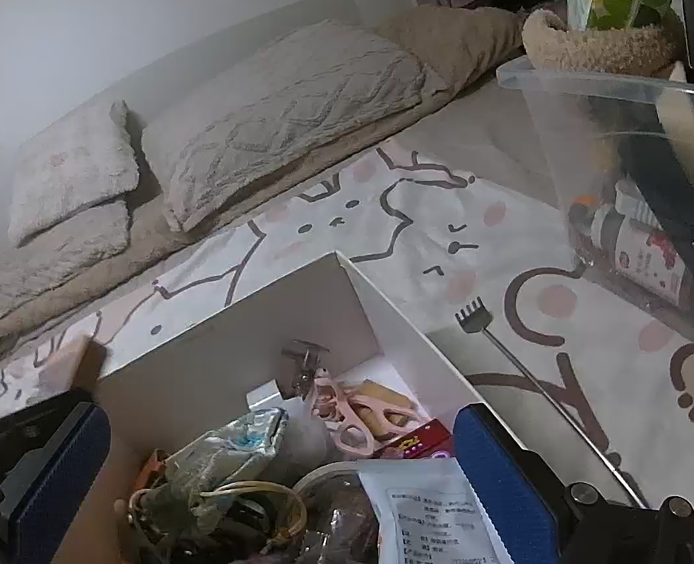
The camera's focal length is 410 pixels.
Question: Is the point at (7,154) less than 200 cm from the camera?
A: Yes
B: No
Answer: A

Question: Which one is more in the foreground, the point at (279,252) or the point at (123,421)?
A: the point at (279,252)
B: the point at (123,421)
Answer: B

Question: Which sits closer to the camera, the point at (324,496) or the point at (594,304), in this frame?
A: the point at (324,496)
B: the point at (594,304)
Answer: A

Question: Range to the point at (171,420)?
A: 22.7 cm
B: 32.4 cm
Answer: B

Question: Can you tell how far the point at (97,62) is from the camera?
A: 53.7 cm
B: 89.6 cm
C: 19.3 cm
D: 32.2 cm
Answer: B

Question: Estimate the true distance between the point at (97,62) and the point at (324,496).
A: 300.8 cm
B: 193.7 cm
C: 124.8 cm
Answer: C

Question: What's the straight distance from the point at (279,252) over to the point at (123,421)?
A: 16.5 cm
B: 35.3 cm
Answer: B

